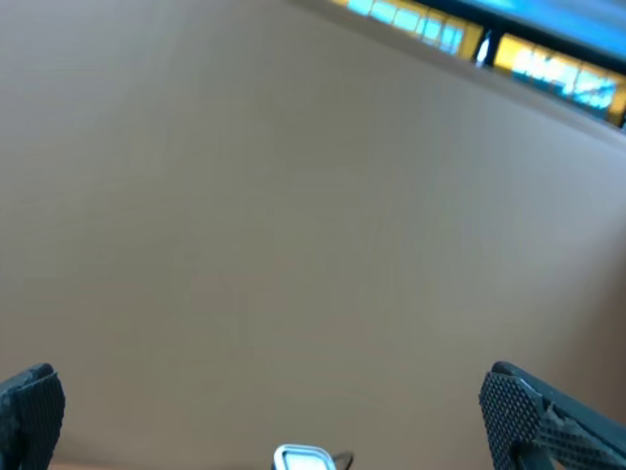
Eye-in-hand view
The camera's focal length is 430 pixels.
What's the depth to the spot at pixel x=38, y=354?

Roughly 0.553 m

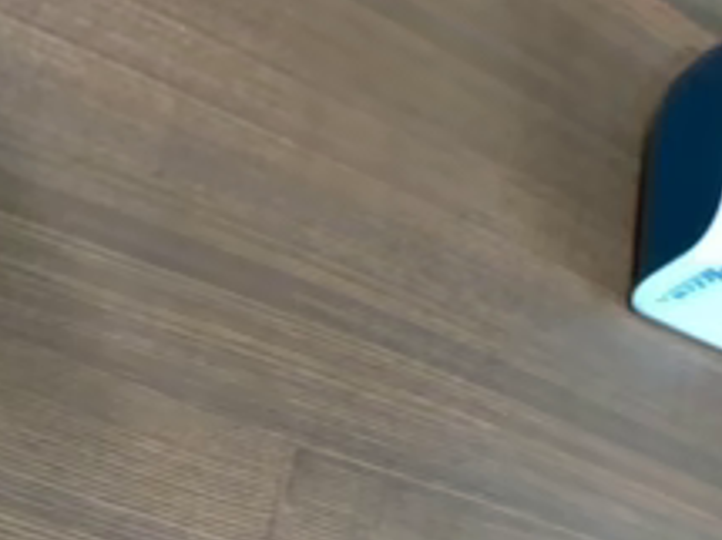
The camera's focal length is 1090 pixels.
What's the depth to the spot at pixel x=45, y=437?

Roughly 0.325 m

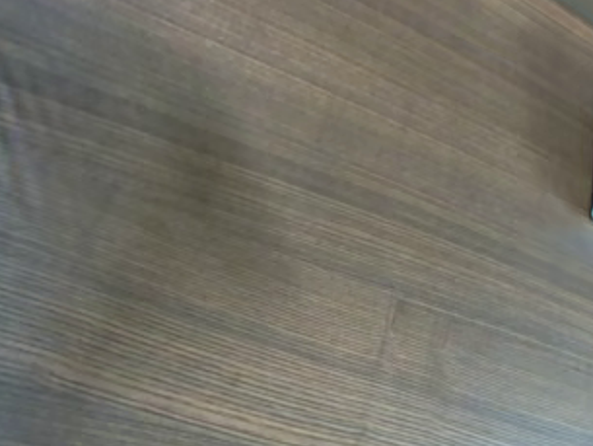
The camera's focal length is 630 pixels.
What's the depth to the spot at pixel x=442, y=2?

Roughly 0.445 m

